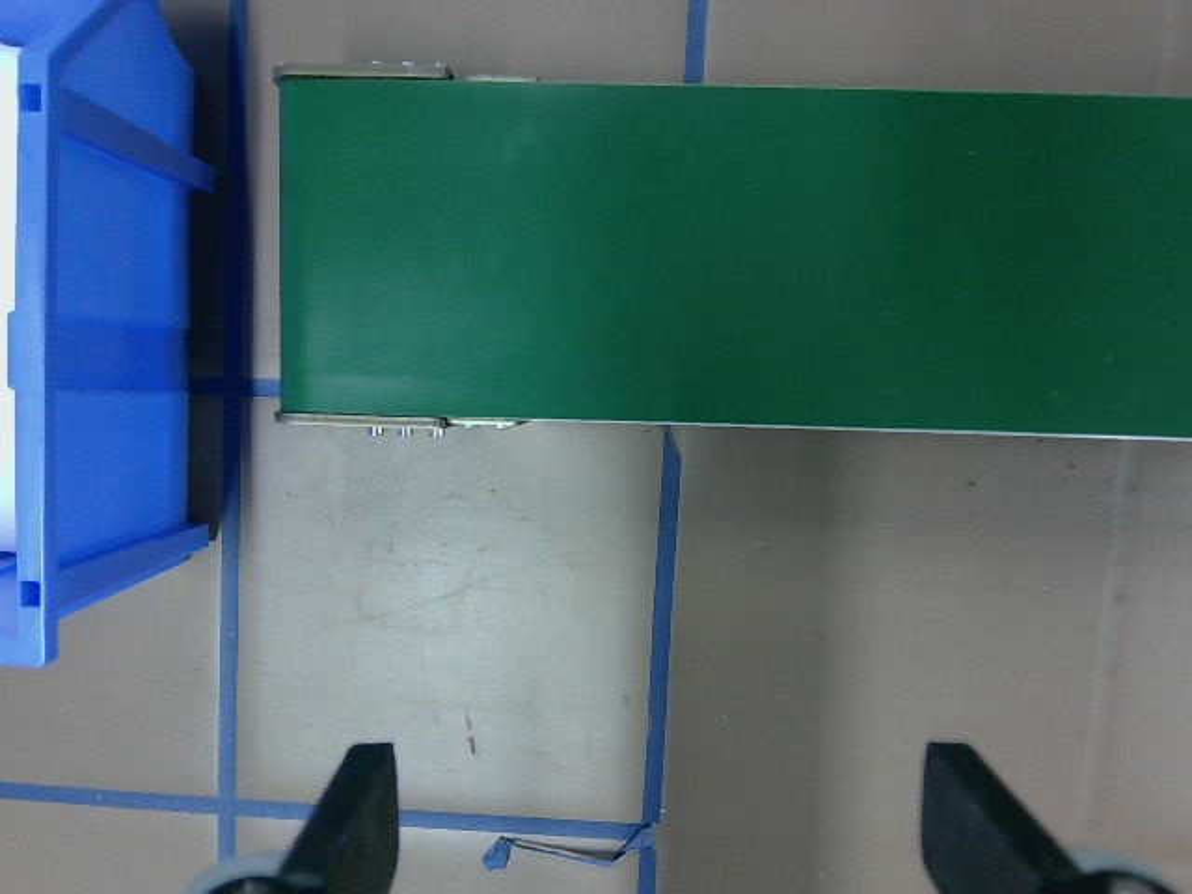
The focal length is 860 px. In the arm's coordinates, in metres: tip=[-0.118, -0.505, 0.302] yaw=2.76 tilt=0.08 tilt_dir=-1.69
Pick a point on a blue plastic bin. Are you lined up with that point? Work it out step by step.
Blue plastic bin: pixel (108, 172)
Spot straight below the gripper: (641, 534)
Gap right in the picture ~ -0.228 m
Gap up in the picture ~ 0.176 m
Picture right, in the arm's axes = (cos(yaw), sin(yaw)) = (cos(2.76), sin(2.76)) = (-0.928, 0.372)
Picture up, in the arm's axes = (-sin(yaw), cos(yaw)) = (-0.372, -0.928)
Move = gap right * picture right + gap up * picture up = -0.228 * (-0.928, 0.372) + 0.176 * (-0.372, -0.928) = (0.146, -0.248) m
Target = tip + move = (-0.118, -0.505) + (0.146, -0.248) = (0.028, -0.753) m
Distance to move = sqrt(0.146**2 + (-0.248)**2) = 0.288 m
Lined up (within 0.02 m)? 0.288 >= 0.02, so no
